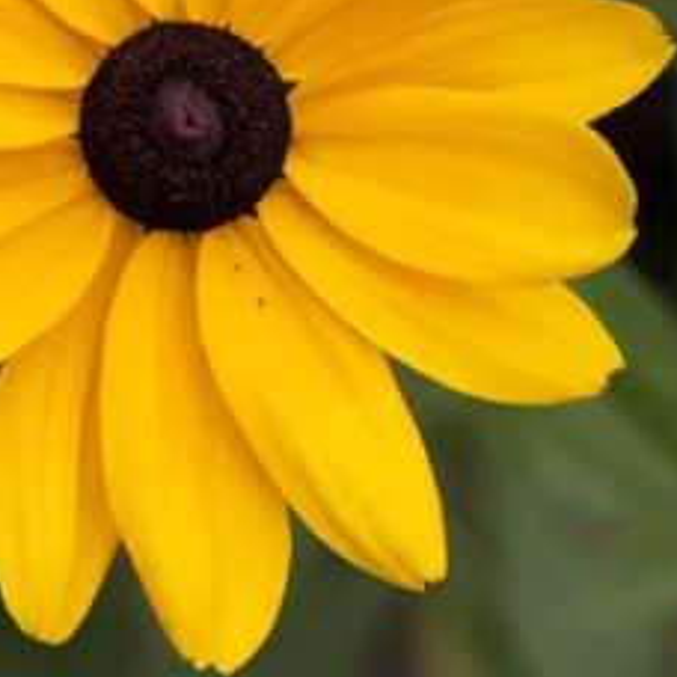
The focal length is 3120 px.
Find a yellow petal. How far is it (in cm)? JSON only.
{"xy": [185, 470], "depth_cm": 24.8}
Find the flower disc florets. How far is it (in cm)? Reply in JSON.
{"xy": [185, 126], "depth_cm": 24.5}
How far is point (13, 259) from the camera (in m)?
0.247
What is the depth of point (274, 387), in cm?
24.6
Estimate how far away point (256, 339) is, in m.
0.249
